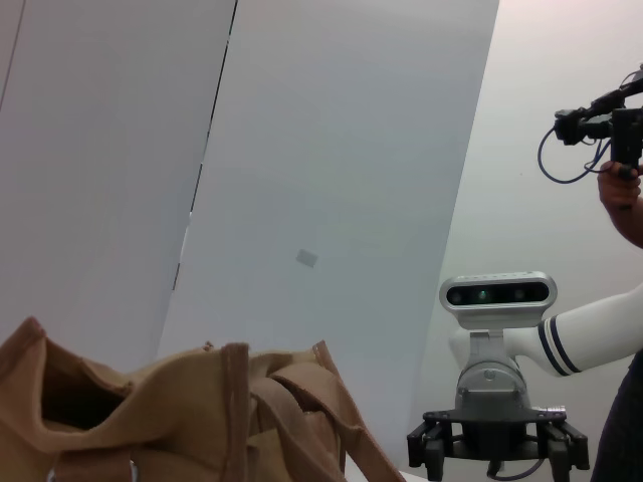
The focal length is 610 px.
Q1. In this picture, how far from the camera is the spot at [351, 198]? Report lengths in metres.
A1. Approximately 0.952 m

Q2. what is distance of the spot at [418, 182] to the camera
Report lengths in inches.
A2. Approximately 36.7 in

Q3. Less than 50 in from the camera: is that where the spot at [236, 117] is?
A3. Yes

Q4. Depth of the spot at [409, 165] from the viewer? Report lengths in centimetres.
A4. Approximately 93.7 cm

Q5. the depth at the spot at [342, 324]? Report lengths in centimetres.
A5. Approximately 94.0 cm

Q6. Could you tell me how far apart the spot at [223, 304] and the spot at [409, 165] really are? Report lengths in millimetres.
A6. Approximately 367 mm

